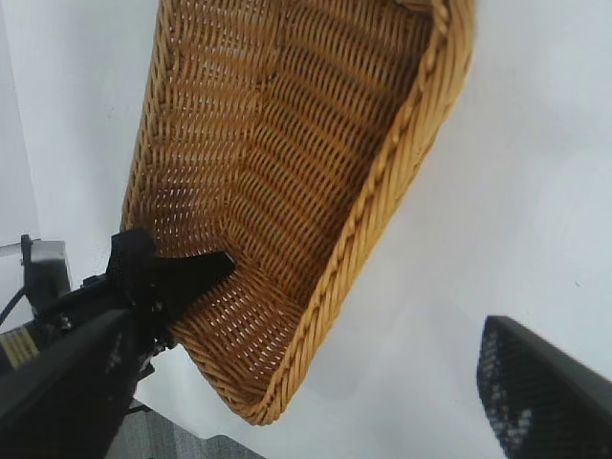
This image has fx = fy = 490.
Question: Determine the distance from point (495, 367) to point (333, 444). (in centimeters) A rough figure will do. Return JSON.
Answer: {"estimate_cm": 29}

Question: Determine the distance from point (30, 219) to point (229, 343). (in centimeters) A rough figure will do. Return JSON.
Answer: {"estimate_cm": 50}

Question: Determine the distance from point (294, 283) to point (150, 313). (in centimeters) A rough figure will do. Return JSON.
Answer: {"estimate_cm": 10}

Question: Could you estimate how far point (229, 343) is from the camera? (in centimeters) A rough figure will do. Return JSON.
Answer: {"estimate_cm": 33}

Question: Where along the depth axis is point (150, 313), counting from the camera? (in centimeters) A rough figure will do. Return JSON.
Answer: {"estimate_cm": 33}

